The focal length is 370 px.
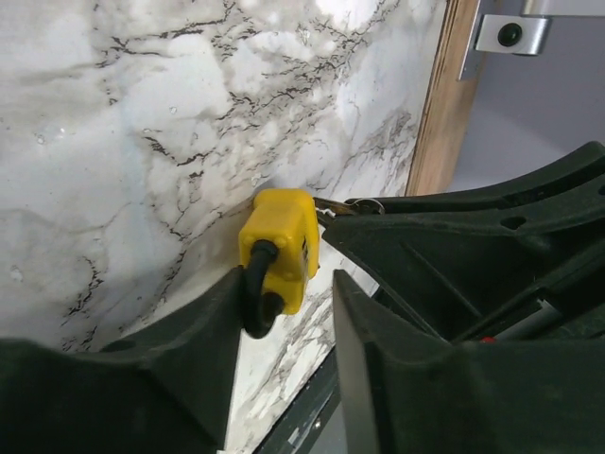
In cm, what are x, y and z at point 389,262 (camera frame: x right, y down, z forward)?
(4.1, 1.5, 17.8)

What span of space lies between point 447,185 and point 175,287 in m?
0.54

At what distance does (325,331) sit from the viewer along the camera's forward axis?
0.33m

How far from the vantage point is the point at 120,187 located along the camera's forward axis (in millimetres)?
112

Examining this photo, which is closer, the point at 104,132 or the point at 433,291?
the point at 104,132

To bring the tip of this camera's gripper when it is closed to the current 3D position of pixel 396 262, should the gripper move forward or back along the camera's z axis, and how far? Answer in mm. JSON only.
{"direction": "forward", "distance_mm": 28}

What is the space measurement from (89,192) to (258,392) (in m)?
0.19

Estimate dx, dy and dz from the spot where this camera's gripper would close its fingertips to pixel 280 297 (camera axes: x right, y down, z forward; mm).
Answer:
(-4, 9, 8)

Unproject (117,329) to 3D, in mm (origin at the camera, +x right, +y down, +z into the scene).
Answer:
(-65, 34, 128)

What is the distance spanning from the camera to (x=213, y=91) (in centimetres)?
13.2

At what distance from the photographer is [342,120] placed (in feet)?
0.75

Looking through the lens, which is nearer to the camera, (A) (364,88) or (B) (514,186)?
(B) (514,186)

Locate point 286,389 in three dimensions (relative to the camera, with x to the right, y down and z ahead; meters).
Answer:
(-0.014, 0.126, 0.294)

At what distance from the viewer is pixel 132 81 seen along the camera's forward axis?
10.5 centimetres

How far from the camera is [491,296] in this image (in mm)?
163

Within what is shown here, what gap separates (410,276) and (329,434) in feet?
1.23

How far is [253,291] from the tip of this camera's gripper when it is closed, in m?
0.02

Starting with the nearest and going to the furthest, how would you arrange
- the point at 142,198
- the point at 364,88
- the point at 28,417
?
the point at 28,417
the point at 142,198
the point at 364,88

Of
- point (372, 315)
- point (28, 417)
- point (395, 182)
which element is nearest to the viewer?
point (28, 417)

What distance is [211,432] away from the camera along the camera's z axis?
0.303 ft

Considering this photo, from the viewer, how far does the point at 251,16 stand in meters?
0.14

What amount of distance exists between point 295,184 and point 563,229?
12.4 centimetres

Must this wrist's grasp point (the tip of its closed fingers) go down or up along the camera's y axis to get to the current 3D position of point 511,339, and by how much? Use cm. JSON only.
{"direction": "down", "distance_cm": 2.7}

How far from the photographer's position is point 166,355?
0.217 ft

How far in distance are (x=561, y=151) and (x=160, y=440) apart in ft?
2.23

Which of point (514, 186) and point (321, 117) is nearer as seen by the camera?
point (514, 186)

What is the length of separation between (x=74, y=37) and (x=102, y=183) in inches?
1.49
